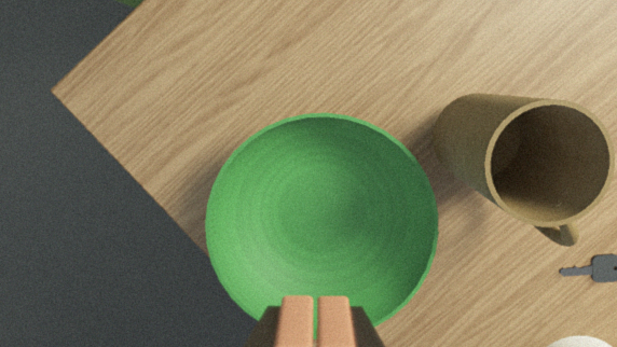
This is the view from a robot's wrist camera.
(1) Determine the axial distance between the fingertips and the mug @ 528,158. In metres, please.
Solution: 0.243m in the pointing direction.
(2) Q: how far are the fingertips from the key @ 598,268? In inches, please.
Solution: 14.8in in a straight line.
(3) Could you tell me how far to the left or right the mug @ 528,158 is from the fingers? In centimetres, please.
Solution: 16.7cm right.
